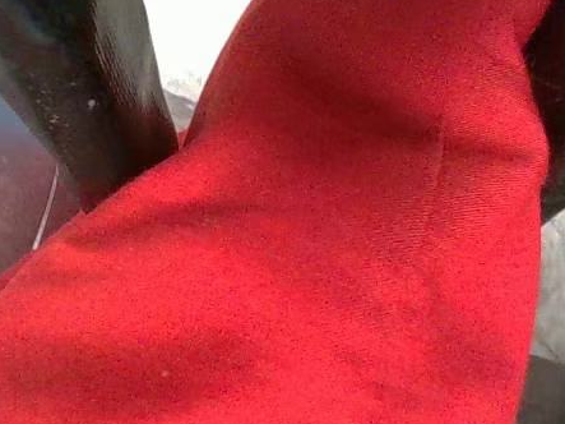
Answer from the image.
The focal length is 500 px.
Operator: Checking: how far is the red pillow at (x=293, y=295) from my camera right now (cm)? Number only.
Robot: 6
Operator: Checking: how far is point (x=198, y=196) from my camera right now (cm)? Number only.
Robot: 6
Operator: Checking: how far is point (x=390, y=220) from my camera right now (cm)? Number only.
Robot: 6
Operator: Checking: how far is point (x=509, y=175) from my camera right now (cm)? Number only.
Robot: 6
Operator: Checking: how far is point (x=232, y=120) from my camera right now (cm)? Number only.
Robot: 7
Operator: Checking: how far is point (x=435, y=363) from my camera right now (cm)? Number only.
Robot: 6
